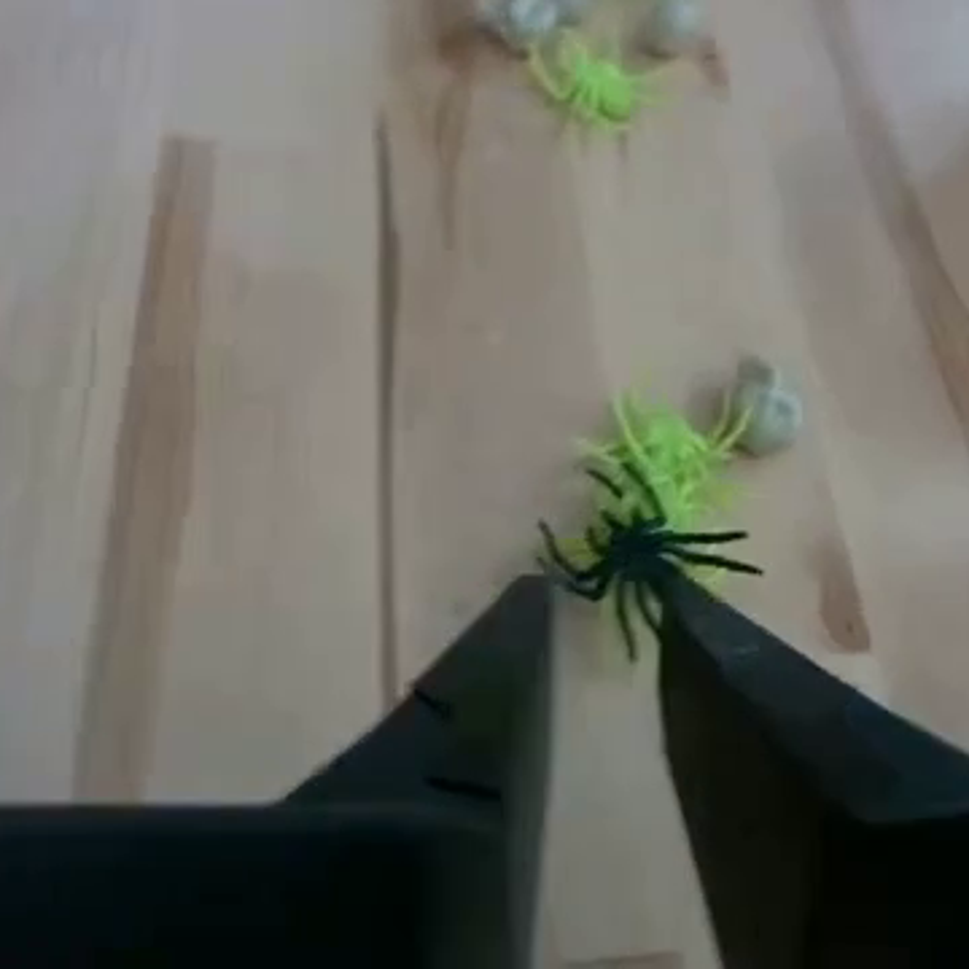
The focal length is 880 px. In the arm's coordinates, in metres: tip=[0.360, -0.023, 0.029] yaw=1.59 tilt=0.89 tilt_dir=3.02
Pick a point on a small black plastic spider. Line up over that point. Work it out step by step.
Small black plastic spider: at (631, 561)
Going straight down, the gripper lands at: (563, 703)
Error right in the picture: about 0.010 m
Error up in the picture: about 0.024 m
Picture right, in the arm's axes = (cos(yaw), sin(yaw)) = (cos(1.59), sin(1.59)) = (-0.019, 1.000)
Picture up, in the arm's axes = (-sin(yaw), cos(yaw)) = (-1.000, -0.019)
Move = error right * picture right + error up * picture up = 0.010 * (-0.019, 1.000) + 0.024 * (-1.000, -0.019) = (-0.024, 0.010) m
New position = tip + move = (0.360, -0.023) + (-0.024, 0.010) = (0.336, -0.013) m
Distance to move = sqrt((-0.024)^2 + 0.010^2) = 0.026 m
Already lined up (within 0.02 m)? 0.026 >= 0.02, so no
